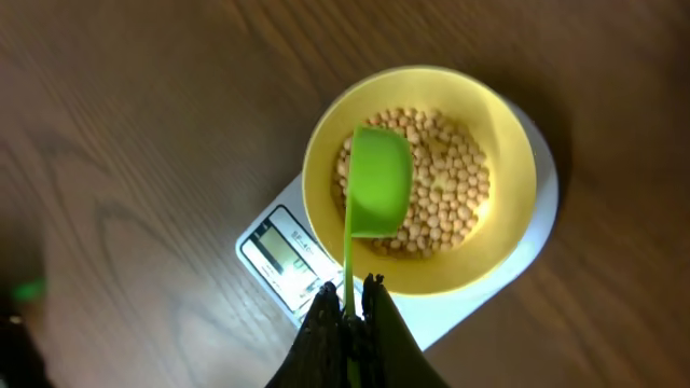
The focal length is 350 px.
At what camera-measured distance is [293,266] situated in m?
0.264

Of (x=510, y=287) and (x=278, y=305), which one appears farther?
(x=278, y=305)

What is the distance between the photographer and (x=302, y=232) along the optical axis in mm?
258

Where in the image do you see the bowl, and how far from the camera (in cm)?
(508,220), 18.3 cm

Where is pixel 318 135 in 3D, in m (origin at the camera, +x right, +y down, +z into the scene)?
(-0.013, -0.031, 0.192)

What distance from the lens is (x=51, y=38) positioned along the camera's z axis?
32.8 cm

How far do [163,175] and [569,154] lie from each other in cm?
32.1

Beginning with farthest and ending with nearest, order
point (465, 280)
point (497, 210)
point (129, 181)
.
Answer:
point (129, 181) → point (497, 210) → point (465, 280)

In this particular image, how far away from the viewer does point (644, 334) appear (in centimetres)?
23.2

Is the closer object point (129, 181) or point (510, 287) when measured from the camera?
point (510, 287)

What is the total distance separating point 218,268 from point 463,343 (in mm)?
204

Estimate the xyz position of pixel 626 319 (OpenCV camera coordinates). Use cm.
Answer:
(19.3, 8.6, 23.4)

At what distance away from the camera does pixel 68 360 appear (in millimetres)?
335

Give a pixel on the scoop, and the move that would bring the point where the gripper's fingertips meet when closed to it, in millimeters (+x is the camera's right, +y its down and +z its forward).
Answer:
[380,184], offset (14, -37, 28)

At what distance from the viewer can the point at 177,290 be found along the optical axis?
307 millimetres

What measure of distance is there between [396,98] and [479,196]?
7.7cm

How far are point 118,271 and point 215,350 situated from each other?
4.64 inches

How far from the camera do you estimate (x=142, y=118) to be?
30.9 cm

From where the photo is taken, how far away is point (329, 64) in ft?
0.891
